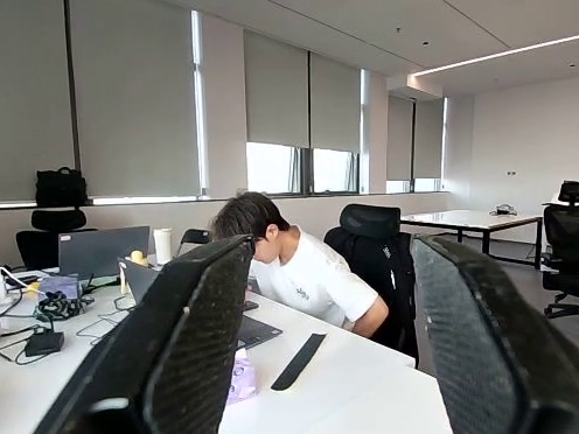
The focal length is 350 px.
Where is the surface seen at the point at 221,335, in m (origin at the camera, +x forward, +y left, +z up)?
(0.078, 0.015, -0.026)

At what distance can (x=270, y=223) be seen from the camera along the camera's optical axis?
1.12 metres

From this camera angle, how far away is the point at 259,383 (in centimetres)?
75.7

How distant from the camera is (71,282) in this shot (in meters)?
1.25

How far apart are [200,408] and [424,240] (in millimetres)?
63

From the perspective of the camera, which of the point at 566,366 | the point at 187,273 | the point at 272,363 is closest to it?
the point at 566,366

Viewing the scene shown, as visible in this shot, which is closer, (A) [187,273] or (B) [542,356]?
(B) [542,356]

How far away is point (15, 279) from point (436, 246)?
170.1 cm

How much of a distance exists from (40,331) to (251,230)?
0.64 metres

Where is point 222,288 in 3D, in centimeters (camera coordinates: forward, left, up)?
(8.0, 1.5, -1.6)

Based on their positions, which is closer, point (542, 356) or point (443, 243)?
point (542, 356)

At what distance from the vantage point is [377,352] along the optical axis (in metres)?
0.85

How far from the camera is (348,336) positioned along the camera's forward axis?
945mm

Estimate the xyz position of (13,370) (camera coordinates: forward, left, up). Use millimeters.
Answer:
(860, 625, -350)

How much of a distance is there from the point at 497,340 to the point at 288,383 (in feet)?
2.52

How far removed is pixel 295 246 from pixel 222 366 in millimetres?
1080

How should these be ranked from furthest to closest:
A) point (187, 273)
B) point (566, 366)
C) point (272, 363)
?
point (272, 363) > point (187, 273) > point (566, 366)

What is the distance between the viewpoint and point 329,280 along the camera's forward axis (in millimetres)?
1099

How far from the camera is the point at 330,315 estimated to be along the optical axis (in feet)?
3.69

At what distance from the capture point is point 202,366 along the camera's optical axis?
0.07m

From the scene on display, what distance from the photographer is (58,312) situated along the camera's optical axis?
113.5 cm
